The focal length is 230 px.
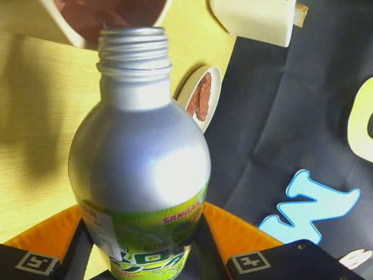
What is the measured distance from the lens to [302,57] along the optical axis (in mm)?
627

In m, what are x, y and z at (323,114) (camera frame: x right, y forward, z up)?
(0.438, 0.620, 0.076)

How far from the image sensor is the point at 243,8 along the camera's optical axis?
0.34 meters

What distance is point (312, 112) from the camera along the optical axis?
2.075 ft

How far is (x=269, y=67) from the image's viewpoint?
2.200ft

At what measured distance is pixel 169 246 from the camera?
106mm

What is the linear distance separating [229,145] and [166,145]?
0.67 metres

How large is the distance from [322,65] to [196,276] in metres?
1.00

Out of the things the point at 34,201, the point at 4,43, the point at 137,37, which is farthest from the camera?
the point at 34,201

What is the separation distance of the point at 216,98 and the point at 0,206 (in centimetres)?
54.7

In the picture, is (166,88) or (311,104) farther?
(311,104)

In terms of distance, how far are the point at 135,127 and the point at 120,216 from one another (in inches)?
1.65

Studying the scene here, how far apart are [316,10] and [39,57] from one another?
853 mm

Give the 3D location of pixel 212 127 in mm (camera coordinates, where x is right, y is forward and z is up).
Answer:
(86, 752, 47)

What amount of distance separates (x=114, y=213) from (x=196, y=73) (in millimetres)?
405

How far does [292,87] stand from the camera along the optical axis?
650mm

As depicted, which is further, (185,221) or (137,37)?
(185,221)

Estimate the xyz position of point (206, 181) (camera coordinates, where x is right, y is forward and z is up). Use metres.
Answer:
(0.009, 0.100, -0.022)

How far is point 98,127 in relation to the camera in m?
0.08

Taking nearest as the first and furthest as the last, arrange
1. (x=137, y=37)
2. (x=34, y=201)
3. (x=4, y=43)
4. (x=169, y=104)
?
(x=137, y=37) → (x=169, y=104) → (x=4, y=43) → (x=34, y=201)

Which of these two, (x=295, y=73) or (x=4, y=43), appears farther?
(x=295, y=73)

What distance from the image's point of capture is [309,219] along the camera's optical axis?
2.097 feet

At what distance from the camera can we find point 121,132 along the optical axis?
7.8 centimetres
